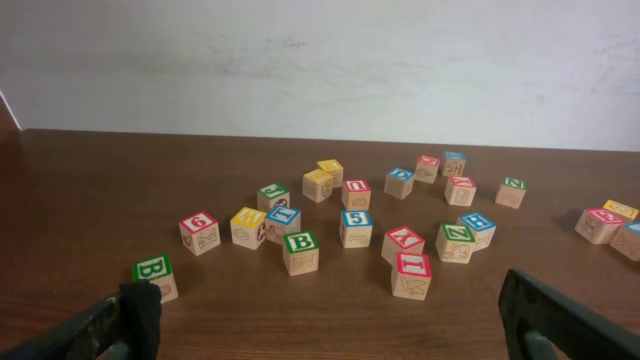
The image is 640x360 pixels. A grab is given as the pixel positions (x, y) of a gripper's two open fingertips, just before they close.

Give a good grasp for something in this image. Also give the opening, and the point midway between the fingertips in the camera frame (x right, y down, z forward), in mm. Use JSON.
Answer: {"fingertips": [[380, 277], [435, 286]], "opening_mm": 54, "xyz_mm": [86, 99, 318]}

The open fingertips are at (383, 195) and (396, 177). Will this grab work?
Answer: Yes

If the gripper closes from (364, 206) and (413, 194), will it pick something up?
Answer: No

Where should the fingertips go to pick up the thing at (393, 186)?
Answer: [[382, 181], [415, 194]]

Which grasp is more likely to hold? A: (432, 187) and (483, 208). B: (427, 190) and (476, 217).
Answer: A

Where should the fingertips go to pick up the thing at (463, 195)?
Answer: [[432, 196], [484, 196]]

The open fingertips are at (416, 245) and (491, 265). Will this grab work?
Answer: Yes

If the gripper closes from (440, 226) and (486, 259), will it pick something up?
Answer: Yes

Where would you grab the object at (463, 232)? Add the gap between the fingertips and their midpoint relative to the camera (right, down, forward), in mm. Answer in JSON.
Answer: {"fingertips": [[430, 242], [495, 241]], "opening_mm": 78, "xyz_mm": [164, 71, 374]}

